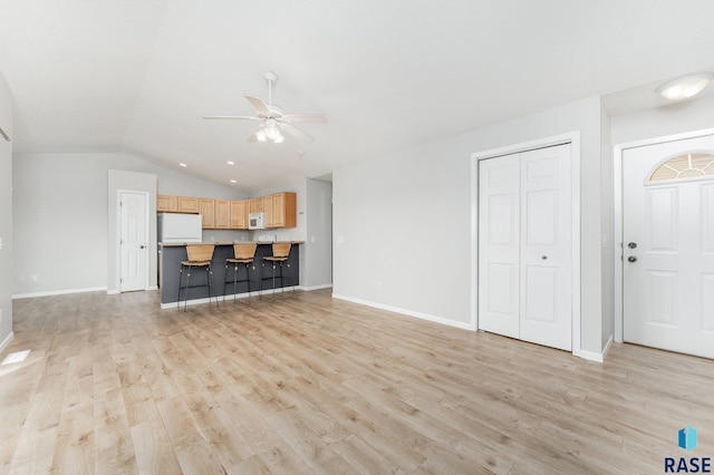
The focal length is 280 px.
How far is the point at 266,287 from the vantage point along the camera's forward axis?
6.05 metres

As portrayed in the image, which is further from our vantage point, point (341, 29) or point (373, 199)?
point (373, 199)

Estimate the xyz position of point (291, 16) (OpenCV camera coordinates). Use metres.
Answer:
(-0.53, -1.81, 2.30)

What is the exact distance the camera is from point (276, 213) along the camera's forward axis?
696cm

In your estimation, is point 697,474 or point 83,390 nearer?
point 697,474

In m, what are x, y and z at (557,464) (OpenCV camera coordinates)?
(1.05, 1.19, 1.48)

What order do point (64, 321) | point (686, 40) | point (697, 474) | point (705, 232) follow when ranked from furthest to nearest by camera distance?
point (64, 321)
point (705, 232)
point (686, 40)
point (697, 474)

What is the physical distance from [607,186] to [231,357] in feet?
14.3

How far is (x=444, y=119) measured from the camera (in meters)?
3.44

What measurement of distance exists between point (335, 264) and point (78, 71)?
173 inches

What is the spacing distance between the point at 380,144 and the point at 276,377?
3.44 m

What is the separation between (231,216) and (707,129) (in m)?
8.98

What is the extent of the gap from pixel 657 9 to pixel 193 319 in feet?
18.6

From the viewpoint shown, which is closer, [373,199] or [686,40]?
[686,40]

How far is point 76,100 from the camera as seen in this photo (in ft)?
12.7

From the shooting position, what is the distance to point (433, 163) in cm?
403

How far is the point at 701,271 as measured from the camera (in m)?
2.76

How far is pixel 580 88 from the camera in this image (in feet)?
8.64

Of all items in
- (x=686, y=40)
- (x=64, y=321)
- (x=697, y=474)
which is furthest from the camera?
(x=64, y=321)

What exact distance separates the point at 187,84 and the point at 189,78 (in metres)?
0.16

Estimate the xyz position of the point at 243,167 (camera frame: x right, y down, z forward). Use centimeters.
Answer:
(-266, -164, 661)

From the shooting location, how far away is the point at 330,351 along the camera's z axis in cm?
296

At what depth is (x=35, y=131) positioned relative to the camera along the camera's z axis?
15.4ft
